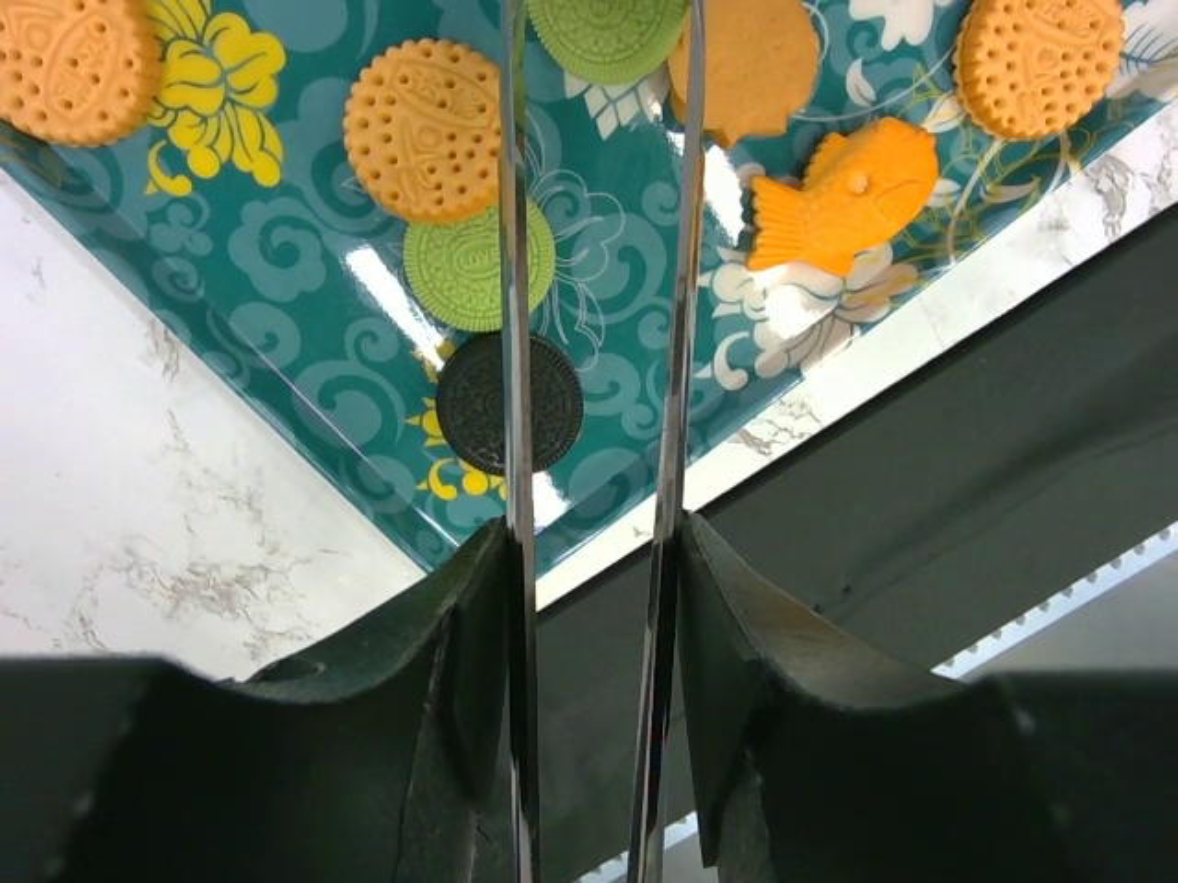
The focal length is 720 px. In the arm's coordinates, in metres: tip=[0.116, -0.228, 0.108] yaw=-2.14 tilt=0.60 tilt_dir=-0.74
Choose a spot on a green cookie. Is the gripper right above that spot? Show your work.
Green cookie: pixel (461, 265)
Where the gripper would land: (564, 428)
Offset right in the picture ≈ -0.029 m
Offset up in the picture ≈ 0.050 m
Picture right, in the arm's axes = (cos(yaw), sin(yaw)) = (cos(-2.14), sin(-2.14)) = (-0.539, -0.842)
Picture up, in the arm's axes = (-sin(yaw), cos(yaw)) = (0.842, -0.539)
Move = offset right * picture right + offset up * picture up = -0.029 * (-0.539, -0.842) + 0.050 * (0.842, -0.539) = (0.058, -0.003) m
Goal = tip + move = (0.116, -0.228) + (0.058, -0.003) = (0.174, -0.231) m
Length of the move = sqrt(0.058^2 + (-0.003)^2) = 0.058 m
Lined up (within 0.02 m)? 0.058 >= 0.02, so no
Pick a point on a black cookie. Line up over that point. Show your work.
Black cookie: pixel (483, 400)
Where the gripper would land: (564, 428)
Offset right in the picture ≈ -0.024 m
Offset up in the picture ≈ 0.010 m
Picture right, in the arm's axes = (cos(yaw), sin(yaw)) = (cos(-2.14), sin(-2.14)) = (-0.539, -0.842)
Picture up, in the arm's axes = (-sin(yaw), cos(yaw)) = (0.842, -0.539)
Move = offset right * picture right + offset up * picture up = -0.024 * (-0.539, -0.842) + 0.010 * (0.842, -0.539) = (0.021, 0.015) m
Goal = tip + move = (0.116, -0.228) + (0.021, 0.015) = (0.137, -0.213) m
Length of the move = sqrt(0.021^2 + 0.015^2) = 0.026 m
Lined up already (within 0.02 m)? 0.026 >= 0.02, so no
